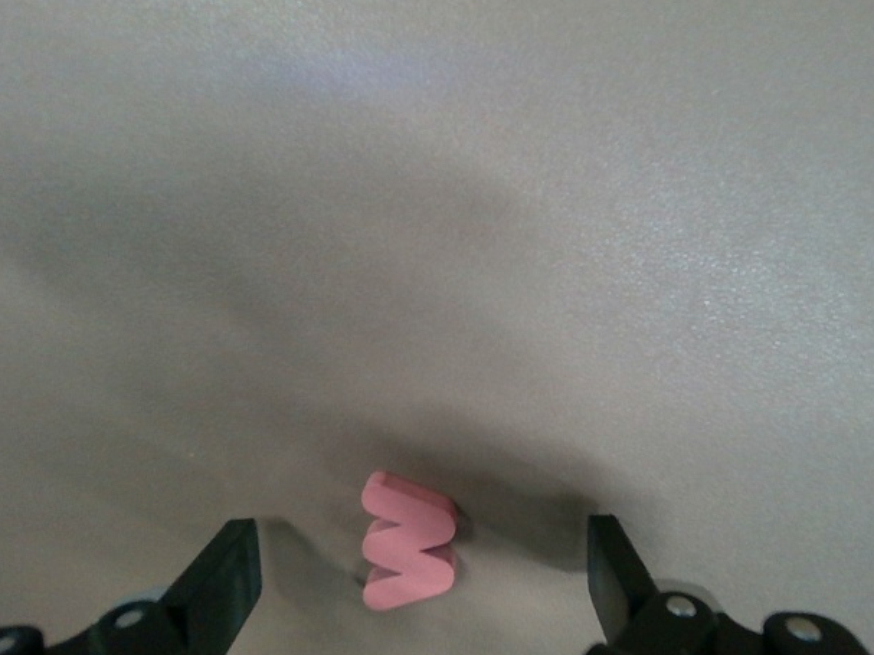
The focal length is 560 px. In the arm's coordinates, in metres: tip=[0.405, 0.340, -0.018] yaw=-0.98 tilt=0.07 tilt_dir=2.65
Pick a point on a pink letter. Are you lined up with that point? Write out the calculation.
Pink letter: at (408, 544)
Spot straight below the gripper: (424, 524)
Gap right in the image ~ -0.002 m
Gap up in the image ~ 0.005 m (measured in the arm's xy plane; from this camera angle, the point appears below the landing spot)
Image right, in the arm's axes = (cos(yaw), sin(yaw)) = (cos(-0.98), sin(-0.98)) = (0.557, -0.830)
Image up, in the arm's axes = (-sin(yaw), cos(yaw)) = (0.830, 0.557)
Move = gap right * image right + gap up * image up = -0.002 * (0.557, -0.830) + 0.005 * (0.830, 0.557) = (0.003, 0.004) m
New position = tip + move = (0.405, 0.340) + (0.003, 0.004) = (0.408, 0.344) m
Length of the move = sqrt(0.003**2 + 0.004**2) = 0.005 m
Lined up (within 0.02 m)? 0.005 < 0.02, so yes
